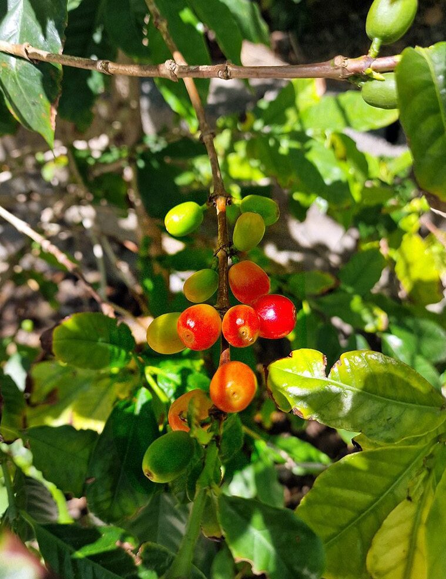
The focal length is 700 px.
Question: is the cluster of coffee cherries at (233, 322) thinner than 26 mm across
Answer: No.

Question: Width across the green coffee cherry at (168, 456), please. No need to be exact.
Answer: 12 mm.

Question: Is it the green coffee cherry at (168, 456) or the leaf at (123, 461) that's closer to the camera?
Answer: The green coffee cherry.

Question: Next: overall length of the green coffee cherry at (168, 456). No need to be exact.
Answer: 17 mm.

Question: Give me the width of the red coffee cherry at (232, 386), please. No need to be exact.
Answer: 15 mm.

Question: Looking at the leaf at (123, 461), how wide is it? No need to be exact.
Answer: 26 mm.

